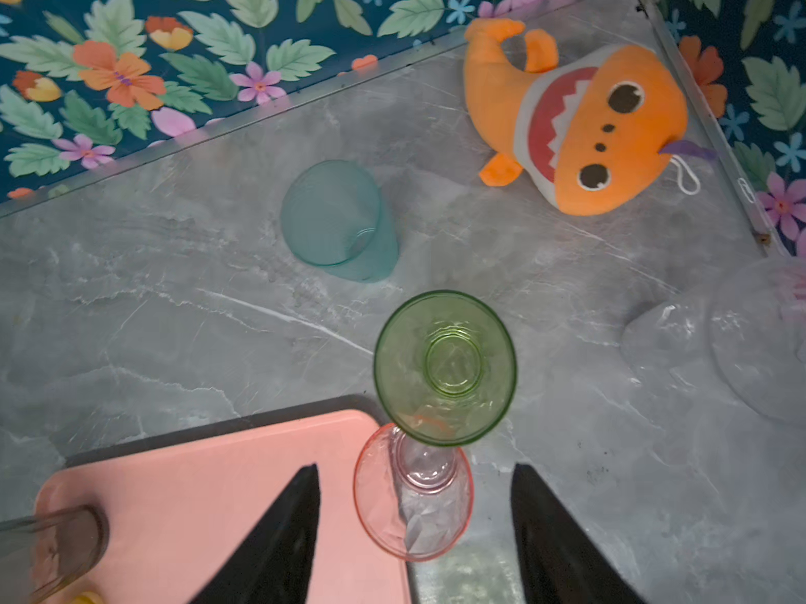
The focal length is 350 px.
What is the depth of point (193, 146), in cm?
43.5
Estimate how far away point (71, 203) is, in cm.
44.7
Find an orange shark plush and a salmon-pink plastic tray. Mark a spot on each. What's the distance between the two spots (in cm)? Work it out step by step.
Orange shark plush: at (583, 123), depth ~ 26.6 cm
Salmon-pink plastic tray: at (182, 499), depth ~ 34.9 cm
Difference in the image plane ~ 48.1 cm
Depth difference = 34.9 - 26.6 = 8.3 cm
Total distance = sqrt(difference in the image plane**2 + depth difference**2) = sqrt(48.1**2 + 8.3**2) = 48.8 cm
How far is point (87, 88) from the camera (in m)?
0.373
